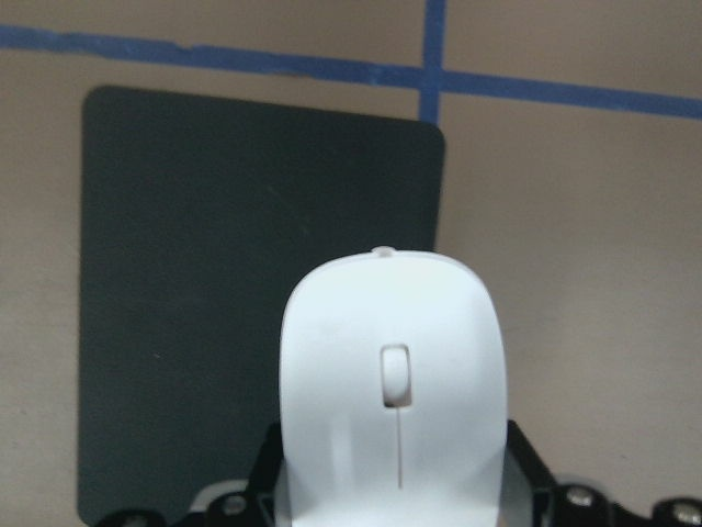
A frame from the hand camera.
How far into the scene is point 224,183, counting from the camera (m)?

0.231

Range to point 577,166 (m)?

0.249

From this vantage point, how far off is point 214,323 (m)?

0.238

